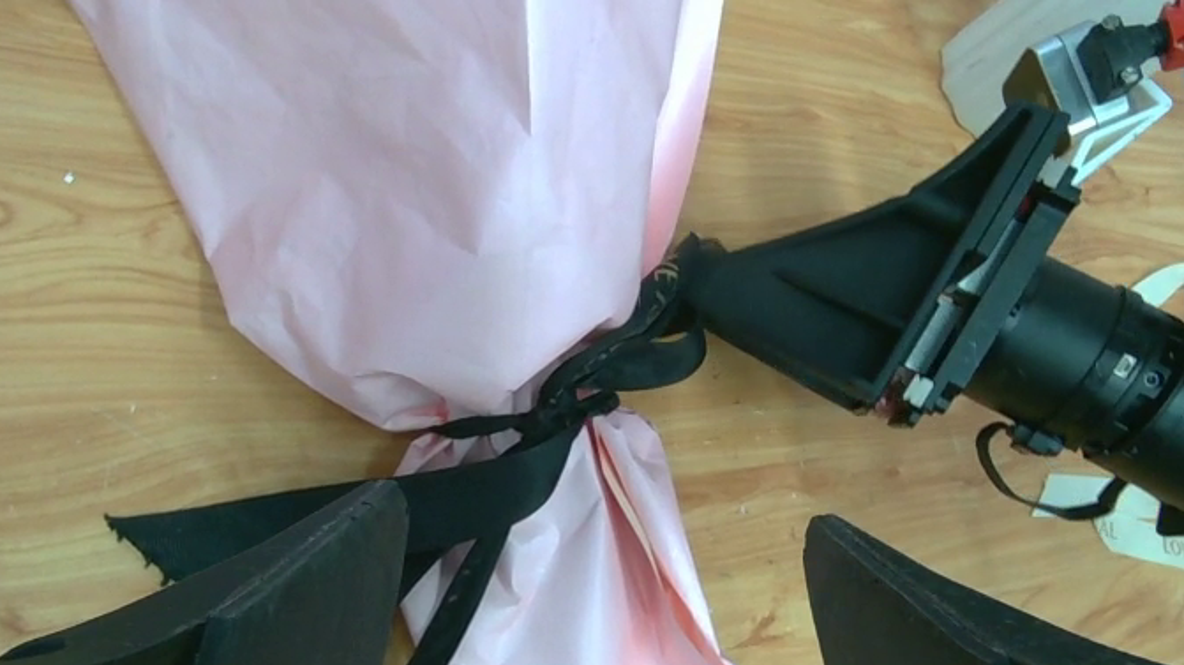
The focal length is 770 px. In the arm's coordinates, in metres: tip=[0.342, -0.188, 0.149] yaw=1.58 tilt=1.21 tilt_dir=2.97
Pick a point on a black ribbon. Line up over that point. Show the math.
Black ribbon: pixel (473, 498)
Spot straight below the gripper: (459, 577)
Gap right in the picture ≈ -0.002 m
Gap up in the picture ≈ 0.023 m
Picture right, in the arm's axes = (cos(yaw), sin(yaw)) = (cos(1.58), sin(1.58)) = (-0.009, 1.000)
Picture up, in the arm's axes = (-sin(yaw), cos(yaw)) = (-1.000, -0.009)
Move = gap right * picture right + gap up * picture up = -0.002 * (-0.009, 1.000) + 0.023 * (-1.000, -0.009) = (-0.023, -0.002) m
Target = tip + move = (0.342, -0.188) + (-0.023, -0.002) = (0.319, -0.190) m
Distance to move = sqrt((-0.023)^2 + (-0.002)^2) = 0.023 m
Already lined up (within 0.02 m)? 0.023 >= 0.02, so no
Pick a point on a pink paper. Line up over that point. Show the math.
Pink paper: pixel (427, 154)
Spot straight below the gripper: (459, 577)
Gap right in the picture ≈ -0.035 m
Gap up in the picture ≈ 0.100 m
Picture right, in the arm's axes = (cos(yaw), sin(yaw)) = (cos(1.58), sin(1.58)) = (-0.009, 1.000)
Picture up, in the arm's axes = (-sin(yaw), cos(yaw)) = (-1.000, -0.009)
Move = gap right * picture right + gap up * picture up = -0.035 * (-0.009, 1.000) + 0.100 * (-1.000, -0.009) = (-0.100, -0.036) m
Target = tip + move = (0.342, -0.188) + (-0.100, -0.036) = (0.242, -0.224) m
Distance to move = sqrt((-0.100)^2 + (-0.036)^2) = 0.106 m
Already lined up (within 0.02 m)? 0.106 >= 0.02, so no
